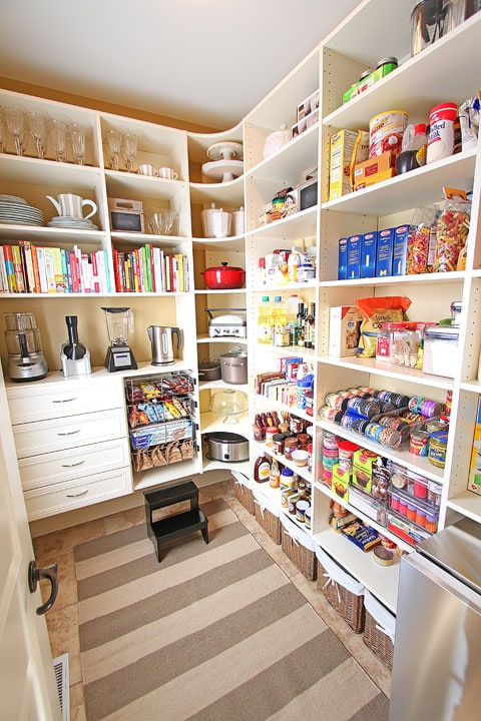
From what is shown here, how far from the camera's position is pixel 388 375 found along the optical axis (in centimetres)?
112

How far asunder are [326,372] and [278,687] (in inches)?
49.8

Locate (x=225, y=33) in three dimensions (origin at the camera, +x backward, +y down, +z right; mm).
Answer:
(-1489, -1536, -68)

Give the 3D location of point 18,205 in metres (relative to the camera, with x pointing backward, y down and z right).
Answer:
(-1.64, -0.80, -1.15)

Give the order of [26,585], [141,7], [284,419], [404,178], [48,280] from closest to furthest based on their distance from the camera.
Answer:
[26,585] → [404,178] → [141,7] → [48,280] → [284,419]

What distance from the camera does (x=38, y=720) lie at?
0.68 metres

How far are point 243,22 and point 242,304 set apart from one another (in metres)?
1.52

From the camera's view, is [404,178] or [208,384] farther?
[208,384]

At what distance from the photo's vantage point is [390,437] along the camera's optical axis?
1208 millimetres

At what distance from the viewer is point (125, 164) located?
6.37ft

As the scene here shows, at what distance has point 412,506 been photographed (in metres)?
1.17

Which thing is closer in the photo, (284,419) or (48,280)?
(48,280)

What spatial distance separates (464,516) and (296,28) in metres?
2.17

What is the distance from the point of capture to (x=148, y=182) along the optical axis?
1943mm

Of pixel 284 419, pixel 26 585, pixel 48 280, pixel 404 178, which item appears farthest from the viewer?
pixel 284 419

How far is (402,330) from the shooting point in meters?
1.25

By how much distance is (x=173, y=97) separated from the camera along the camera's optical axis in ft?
6.35

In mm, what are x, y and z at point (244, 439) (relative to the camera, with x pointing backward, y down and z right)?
(-2365, 586, 26)

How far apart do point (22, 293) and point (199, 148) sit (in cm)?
146

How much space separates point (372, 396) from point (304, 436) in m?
0.53

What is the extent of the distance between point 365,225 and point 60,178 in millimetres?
1715

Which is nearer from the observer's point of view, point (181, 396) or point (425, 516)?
point (425, 516)

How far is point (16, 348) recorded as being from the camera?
1783mm
